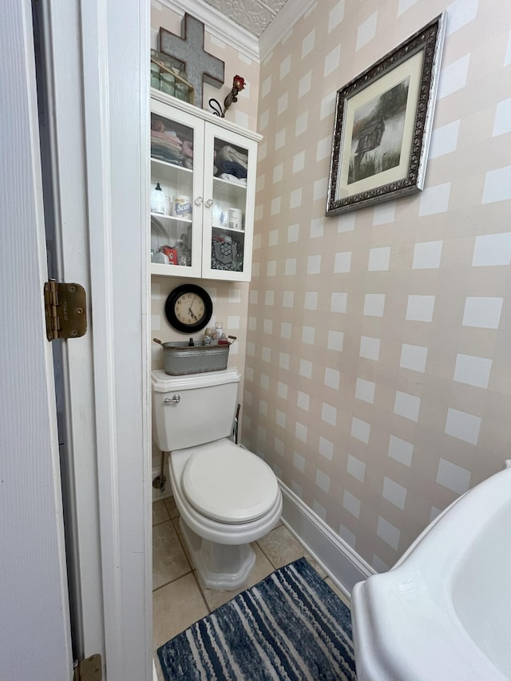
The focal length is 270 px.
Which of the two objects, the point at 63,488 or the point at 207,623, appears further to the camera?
the point at 207,623

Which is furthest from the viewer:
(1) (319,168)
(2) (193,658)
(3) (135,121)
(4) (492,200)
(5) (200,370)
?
(5) (200,370)

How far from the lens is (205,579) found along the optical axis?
1049 mm

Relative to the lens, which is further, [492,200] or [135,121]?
[492,200]

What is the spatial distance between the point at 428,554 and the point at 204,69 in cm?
181

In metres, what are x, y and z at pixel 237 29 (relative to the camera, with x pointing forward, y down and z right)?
(1.29, -1.50, -0.09)

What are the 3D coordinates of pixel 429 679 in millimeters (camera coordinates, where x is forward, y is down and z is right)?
(219, 278, 142)

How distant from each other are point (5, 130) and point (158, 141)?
39.1 inches

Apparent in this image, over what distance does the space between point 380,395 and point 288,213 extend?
90 centimetres

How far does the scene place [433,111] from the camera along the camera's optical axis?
0.76m

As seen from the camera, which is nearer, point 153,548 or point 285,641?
point 285,641

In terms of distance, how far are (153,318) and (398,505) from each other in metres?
1.26

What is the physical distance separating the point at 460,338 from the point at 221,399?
1.00m

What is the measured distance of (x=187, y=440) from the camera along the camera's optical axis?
4.20 feet

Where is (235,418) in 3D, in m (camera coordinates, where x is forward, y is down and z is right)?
(1.51, 0.44, -0.11)

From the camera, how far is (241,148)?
1258mm

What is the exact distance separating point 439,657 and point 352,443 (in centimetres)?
83

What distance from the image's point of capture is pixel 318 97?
1.09 metres

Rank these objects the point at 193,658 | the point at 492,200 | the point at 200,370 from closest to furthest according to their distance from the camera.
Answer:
the point at 492,200 < the point at 193,658 < the point at 200,370

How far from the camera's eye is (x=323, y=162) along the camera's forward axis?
109 centimetres

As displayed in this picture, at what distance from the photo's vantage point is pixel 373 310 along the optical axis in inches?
37.1

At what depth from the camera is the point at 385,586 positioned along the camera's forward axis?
287 mm

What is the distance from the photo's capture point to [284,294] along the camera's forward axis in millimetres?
1312
